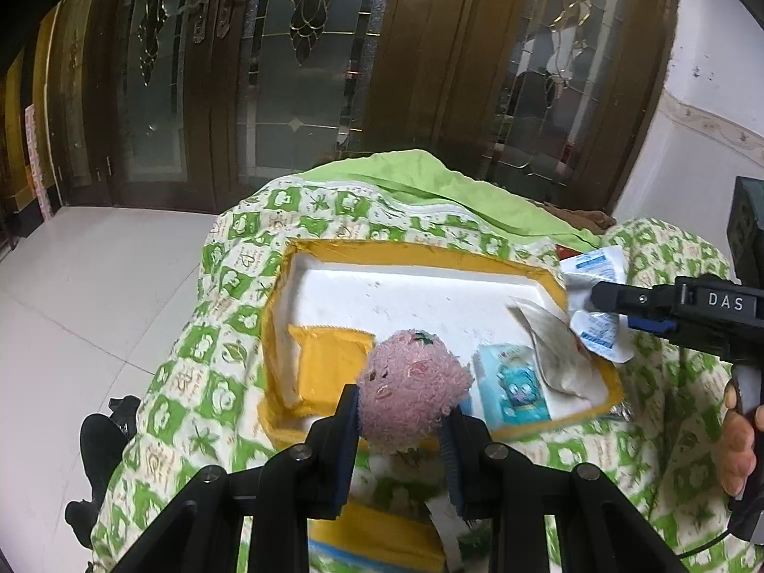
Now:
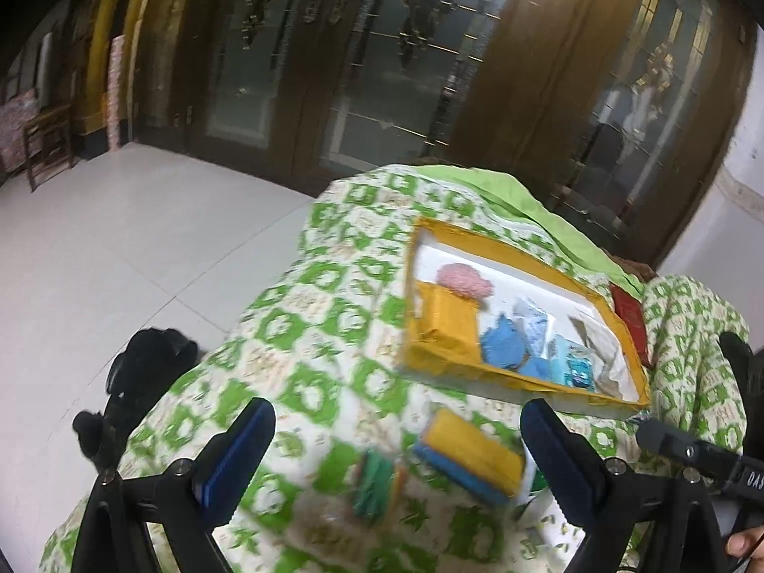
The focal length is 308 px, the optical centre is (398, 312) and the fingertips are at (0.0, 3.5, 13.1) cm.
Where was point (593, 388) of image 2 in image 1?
[543, 400]
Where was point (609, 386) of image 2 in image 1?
[566, 391]
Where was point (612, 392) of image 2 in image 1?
[572, 398]
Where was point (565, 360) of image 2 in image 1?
[496, 378]
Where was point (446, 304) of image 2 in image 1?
[319, 354]
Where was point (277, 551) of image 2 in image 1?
out of view
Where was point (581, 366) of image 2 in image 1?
[521, 376]
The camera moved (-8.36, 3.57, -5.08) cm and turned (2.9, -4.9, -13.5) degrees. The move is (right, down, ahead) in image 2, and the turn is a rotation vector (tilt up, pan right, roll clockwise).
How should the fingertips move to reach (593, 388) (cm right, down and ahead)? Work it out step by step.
In image 1: (543, 400)
Lens distortion: significant, but it mostly cancels in the depth
With the camera's turn undone = (543, 400) rotated by (-2.9, 4.9, 13.5) degrees = (551, 458)
Disparity in y = 458 − 388 = 70 px
Pixels from centre = 458 − 312 = 146 px
Depth = (focal length × move down − pixels from centre × move ahead) / disparity = (308 × 3.57 − 146 × (-5.08)) / 70 = (1099.56 − (-741.68)) / 70 = 1841.24 / 70 = 26.3 cm
Right of the camera ≈ 19.9 cm
Down from the camera ≈ 7.8 cm
From the fingertips = (right, down, depth) − fingertips = (19.9, 7.8, 26.3) − (0.0, 3.5, 13.1) = (19.9, 4.3, 13.2) cm
Is that point where the fingertips would close? no
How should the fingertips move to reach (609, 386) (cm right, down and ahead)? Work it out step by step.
In image 1: (566, 391)
Lens distortion: significant, but it mostly cancels in the depth
With the camera's turn undone = (566, 391) rotated by (-2.9, 4.9, 13.5) degrees = (578, 455)
Disparity in y = 455 − 386 = 69 px
Pixels from centre = 455 − 312 = 143 px
Depth = (focal length × move down − pixels from centre × move ahead) / disparity = (308 × 3.57 − 143 × (-5.08)) / 69 = (1099.56 − (-726.44)) / 69 = 1826 / 69 = 26.5 cm
Right of the camera ≈ 22.4 cm
Down from the camera ≈ 7.8 cm
From the fingertips = (right, down, depth) − fingertips = (22.4, 7.8, 26.5) − (0.0, 3.5, 13.1) = (22.4, 4.3, 13.4) cm
Is that point where the fingertips would close? no
